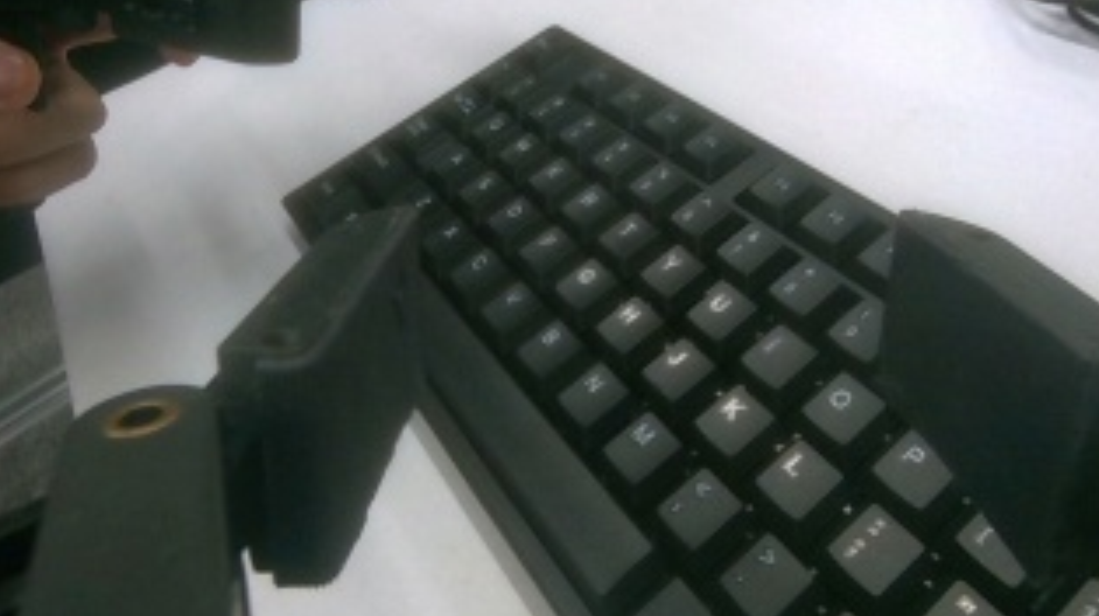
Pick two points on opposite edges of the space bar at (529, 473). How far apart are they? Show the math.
Real size: about 1.6 cm
Edge pixels: (508, 489), (565, 448)
Size in pixels = sqrt((565 - 508)^2 + (489 - 448)^2) = 70 px
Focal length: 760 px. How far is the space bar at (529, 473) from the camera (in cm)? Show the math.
Depth = focal length * real size / size in pixels = 760 * 1.6 / 70 = 17.4 cm
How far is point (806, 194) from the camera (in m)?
0.21
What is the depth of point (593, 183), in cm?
23.5
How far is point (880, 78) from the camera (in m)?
0.27
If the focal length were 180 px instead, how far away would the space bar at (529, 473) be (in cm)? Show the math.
Depth = focal length * real size / size in pixels = 180 * 1.6 / 70 = 4.1 cm
